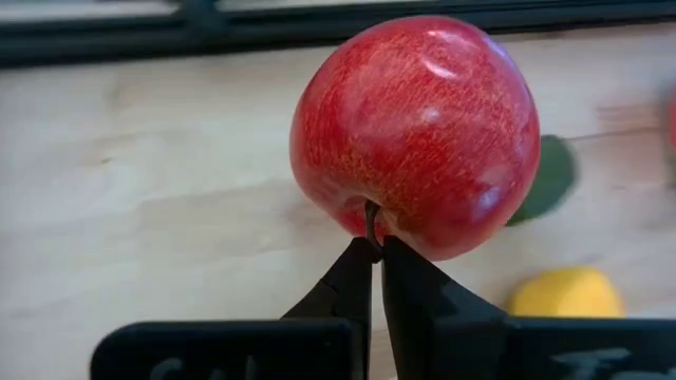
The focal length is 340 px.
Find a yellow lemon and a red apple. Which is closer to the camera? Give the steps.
Yellow lemon: at (574, 293), depth: about 19.0 cm
Red apple: at (416, 127), depth: about 9.2 cm
Depths: 9.2 < 19.0
Answer: red apple
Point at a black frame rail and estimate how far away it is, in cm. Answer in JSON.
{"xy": [201, 30], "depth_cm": 21.7}
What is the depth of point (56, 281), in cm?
19.0
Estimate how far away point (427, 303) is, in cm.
6.4
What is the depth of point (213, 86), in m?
0.230
